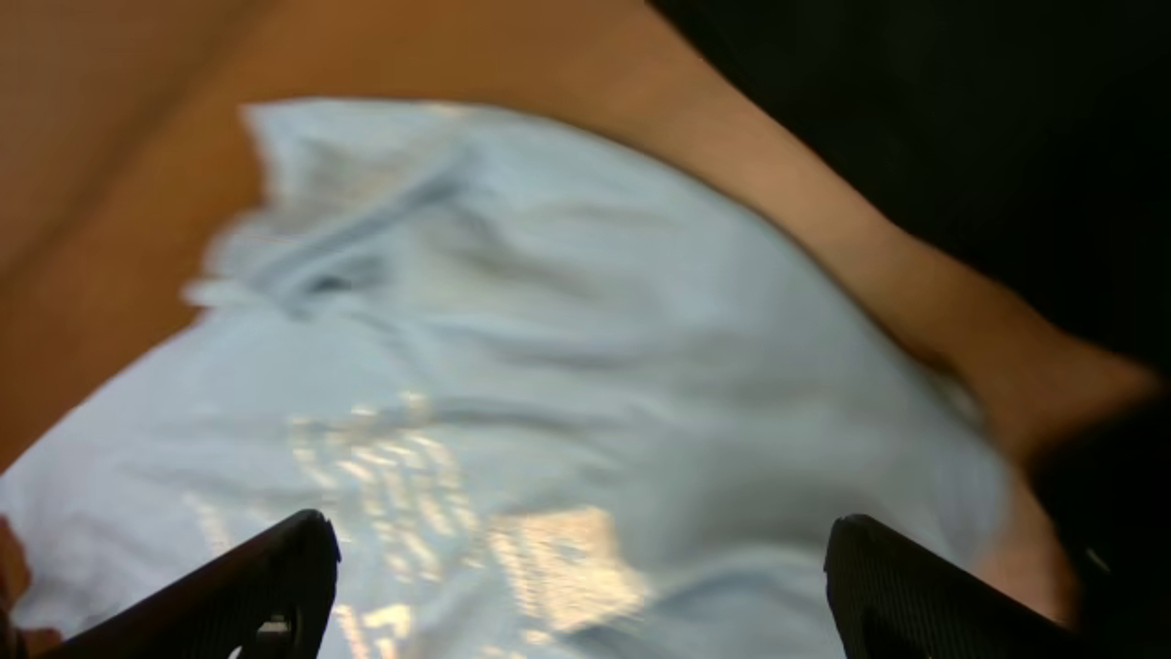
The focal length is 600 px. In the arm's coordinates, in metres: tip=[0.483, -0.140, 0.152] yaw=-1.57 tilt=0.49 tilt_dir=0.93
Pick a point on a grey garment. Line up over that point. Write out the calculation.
Grey garment: at (518, 359)
Spot straight below the gripper: (737, 361)
Gap right in the picture ≈ -0.102 m
Gap up in the picture ≈ -0.008 m
Picture right, in the arm's axes = (cos(yaw), sin(yaw)) = (cos(-1.57), sin(-1.57)) = (0.001, -1.000)
Picture up, in the arm's axes = (-sin(yaw), cos(yaw)) = (1.000, 0.001)
Move = gap right × picture right + gap up × picture up = -0.102 × (0.001, -1.000) + (-0.008) × (1.000, 0.001) = (-0.008, 0.102) m
Target = tip + move = (0.483, -0.140) + (-0.008, 0.102) = (0.475, -0.038) m
Distance to move = √((-0.008)² + 0.102²) = 0.102 m
Lined up already (within 0.02 m)? 0.102 ≥ 0.02, so no
